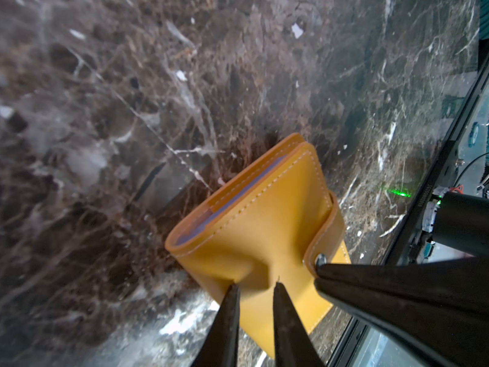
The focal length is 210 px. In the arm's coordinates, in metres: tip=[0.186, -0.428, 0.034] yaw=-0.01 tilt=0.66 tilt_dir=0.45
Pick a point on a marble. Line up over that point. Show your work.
Marble: at (127, 127)
Where the gripper would land: (250, 293)
Gap right in the image ≈ -0.041 m
Gap up in the image ≈ 0.070 m
Image right, in the arm's axes = (cos(yaw), sin(yaw)) = (cos(-0.01), sin(-0.01)) = (1.000, -0.010)
Image up, in the arm's axes = (-sin(yaw), cos(yaw)) = (0.010, 1.000)
Move = gap right × image right + gap up × image up = -0.041 × (1.000, -0.010) + 0.070 × (0.010, 1.000) = (-0.040, 0.070) m
Target = tip + move = (0.186, -0.428) + (-0.040, 0.070) = (0.146, -0.358) m
Distance to move = √((-0.040)² + 0.070²) = 0.081 m
Lined up before moving (within 0.02 m)? 0.081 ≥ 0.02, so no
